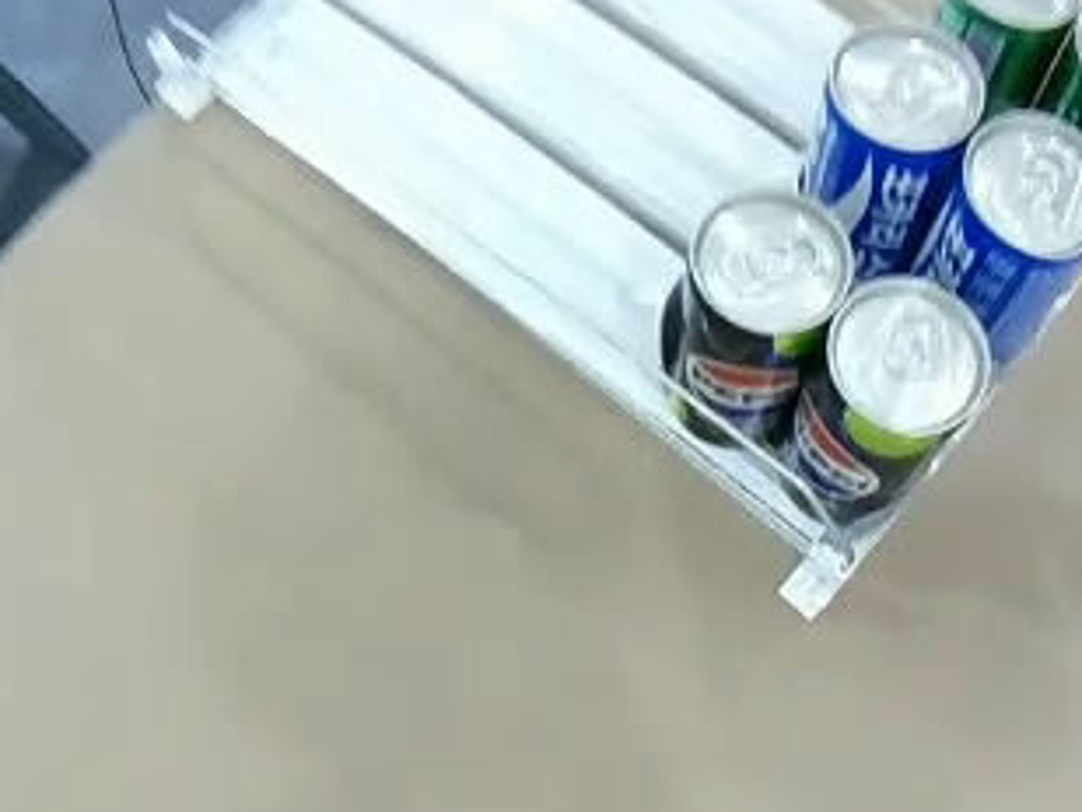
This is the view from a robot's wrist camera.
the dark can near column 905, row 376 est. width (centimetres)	4.6
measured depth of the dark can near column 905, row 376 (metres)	0.373
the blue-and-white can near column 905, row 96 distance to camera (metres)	0.373
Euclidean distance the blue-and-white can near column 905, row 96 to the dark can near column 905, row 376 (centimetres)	9.4
